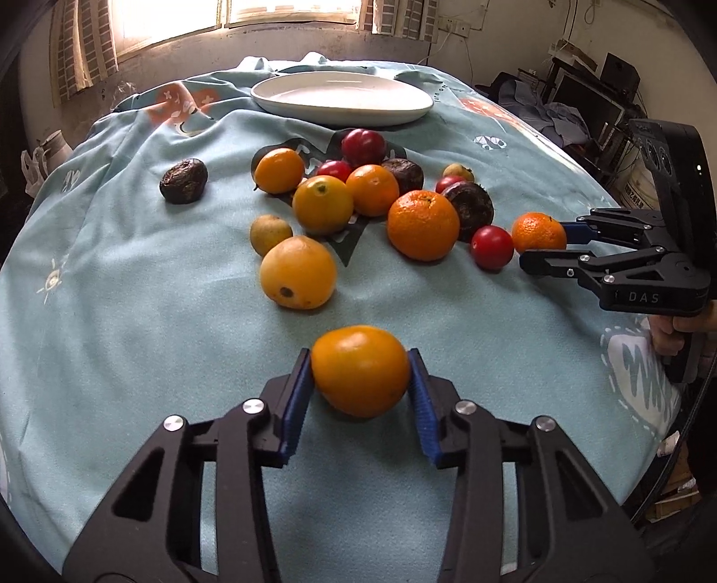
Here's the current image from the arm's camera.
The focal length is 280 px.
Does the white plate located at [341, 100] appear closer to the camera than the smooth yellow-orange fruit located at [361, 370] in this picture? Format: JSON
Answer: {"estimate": false}
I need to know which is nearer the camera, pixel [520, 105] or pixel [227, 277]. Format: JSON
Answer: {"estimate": "pixel [227, 277]"}
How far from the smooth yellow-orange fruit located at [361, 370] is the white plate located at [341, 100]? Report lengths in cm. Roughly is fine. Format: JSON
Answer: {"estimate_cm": 39}
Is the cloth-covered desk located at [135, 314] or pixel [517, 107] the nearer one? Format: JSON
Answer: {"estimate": "cloth-covered desk located at [135, 314]"}
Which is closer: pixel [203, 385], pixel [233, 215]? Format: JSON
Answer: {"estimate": "pixel [203, 385]"}
